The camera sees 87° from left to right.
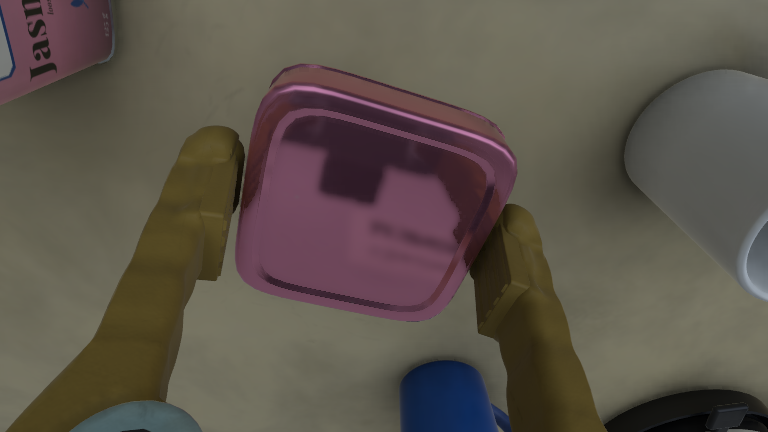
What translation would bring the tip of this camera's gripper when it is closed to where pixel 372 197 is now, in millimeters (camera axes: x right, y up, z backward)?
(2, 2, 16)

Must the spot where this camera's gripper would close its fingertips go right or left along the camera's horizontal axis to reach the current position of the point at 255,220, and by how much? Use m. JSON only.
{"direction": "left", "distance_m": 0.033}

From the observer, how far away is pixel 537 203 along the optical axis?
258 mm

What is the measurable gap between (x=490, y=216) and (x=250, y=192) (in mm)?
72

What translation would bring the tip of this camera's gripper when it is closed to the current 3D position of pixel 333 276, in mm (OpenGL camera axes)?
(-11, -24, -1)

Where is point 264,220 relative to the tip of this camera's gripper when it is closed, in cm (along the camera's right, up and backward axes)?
(-3.1, -0.5, 1.2)

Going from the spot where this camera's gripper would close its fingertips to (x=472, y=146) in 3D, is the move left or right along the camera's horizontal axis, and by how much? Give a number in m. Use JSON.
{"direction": "right", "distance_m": 0.030}

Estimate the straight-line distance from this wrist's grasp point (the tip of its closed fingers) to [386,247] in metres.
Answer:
0.02

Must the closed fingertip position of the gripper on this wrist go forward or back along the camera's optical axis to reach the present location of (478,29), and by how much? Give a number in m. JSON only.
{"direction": "forward", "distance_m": 0.064}

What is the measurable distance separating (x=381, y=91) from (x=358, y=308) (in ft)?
0.25

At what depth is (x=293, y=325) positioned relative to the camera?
0.31m

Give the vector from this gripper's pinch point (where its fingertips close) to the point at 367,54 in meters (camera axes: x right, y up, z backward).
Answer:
(-0.003, 0.078, -0.069)

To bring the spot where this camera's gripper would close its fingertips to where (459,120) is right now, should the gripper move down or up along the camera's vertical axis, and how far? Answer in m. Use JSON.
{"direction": "up", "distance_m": 0.023}

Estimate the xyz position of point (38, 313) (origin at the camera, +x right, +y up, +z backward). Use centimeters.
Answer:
(-25.6, -7.2, -29.9)

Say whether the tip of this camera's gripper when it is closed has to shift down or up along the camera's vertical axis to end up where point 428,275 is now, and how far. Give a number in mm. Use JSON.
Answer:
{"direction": "down", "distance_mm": 23}

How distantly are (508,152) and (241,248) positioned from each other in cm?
8.6

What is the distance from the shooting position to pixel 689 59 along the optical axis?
0.690 ft

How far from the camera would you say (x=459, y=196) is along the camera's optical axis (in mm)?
120

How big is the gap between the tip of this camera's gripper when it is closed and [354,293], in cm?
3.1

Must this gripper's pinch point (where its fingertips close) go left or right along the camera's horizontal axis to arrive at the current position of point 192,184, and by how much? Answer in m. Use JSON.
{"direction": "left", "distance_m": 0.041}
